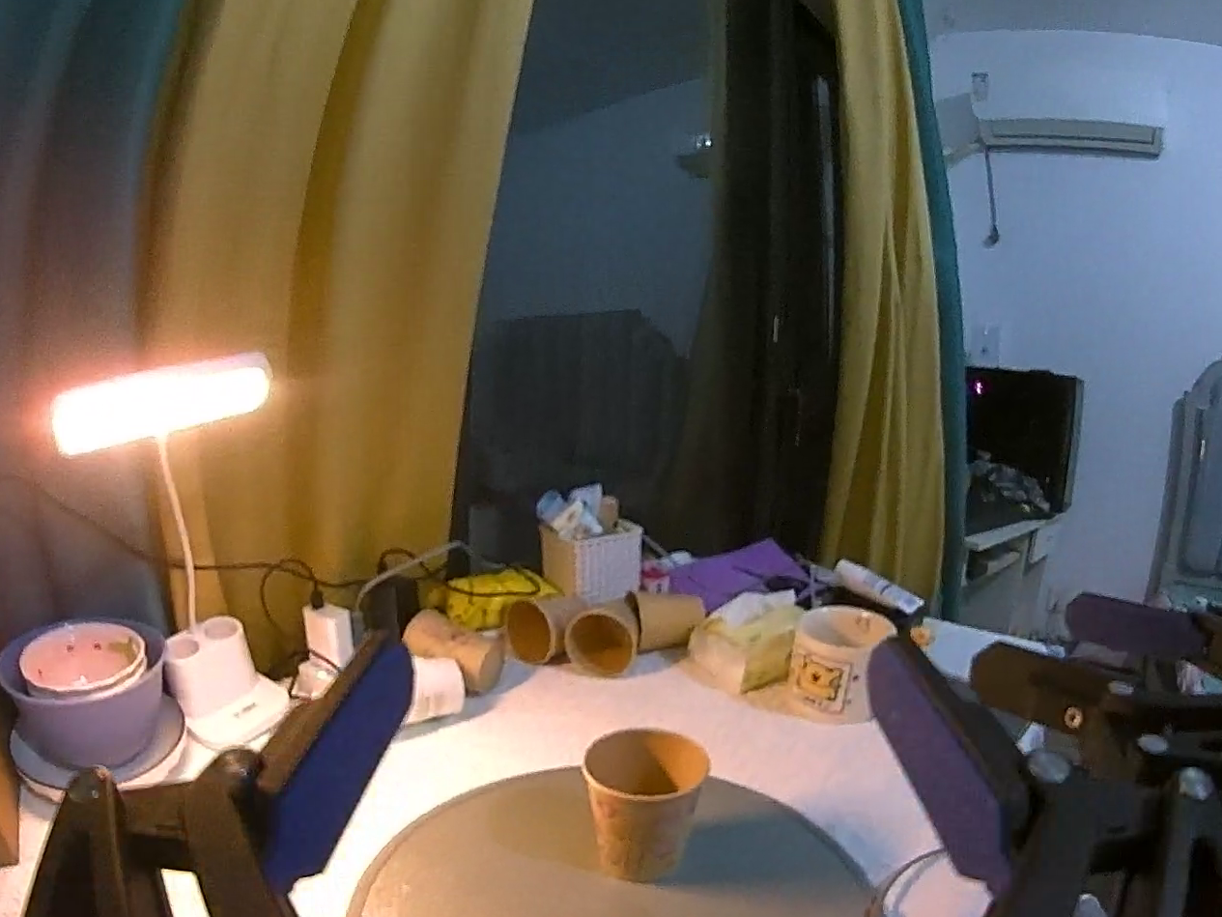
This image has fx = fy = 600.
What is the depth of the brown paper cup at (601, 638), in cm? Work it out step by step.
True size ≈ 7.6 cm
Edge pixels: (565, 638), (638, 638)
Size in the image = 638 - 565 = 73 px
Depth = focal length * true size / size in the image = 600 * 7.6 / 73 = 62.5 cm
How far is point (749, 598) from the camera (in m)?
0.615
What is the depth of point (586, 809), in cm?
38.1
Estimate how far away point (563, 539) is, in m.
0.690
